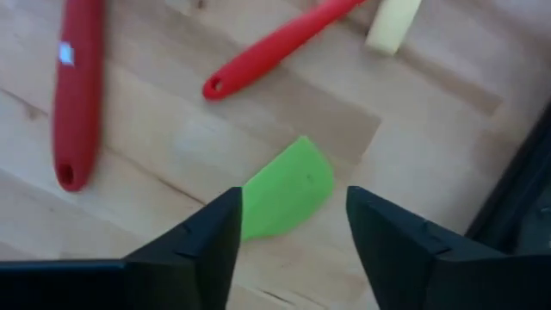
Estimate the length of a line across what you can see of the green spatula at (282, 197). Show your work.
Physical size ≈ 4.1 cm
Edges: (260, 171), (303, 221)
Size in pixels = √((303 − 260)² + (221 − 171)²) = 66 px
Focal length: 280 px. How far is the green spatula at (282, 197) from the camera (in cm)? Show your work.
Distance = focal length × physical size ÷ size in pixels = 280 × 4.1 ÷ 66 = 17.4 cm
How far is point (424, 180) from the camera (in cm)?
16.9
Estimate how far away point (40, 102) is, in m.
0.165
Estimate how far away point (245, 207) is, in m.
0.172
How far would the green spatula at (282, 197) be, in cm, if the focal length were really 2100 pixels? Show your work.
Distance = focal length × physical size ÷ size in pixels = 2100 × 4.1 ÷ 66 = 130.5 cm
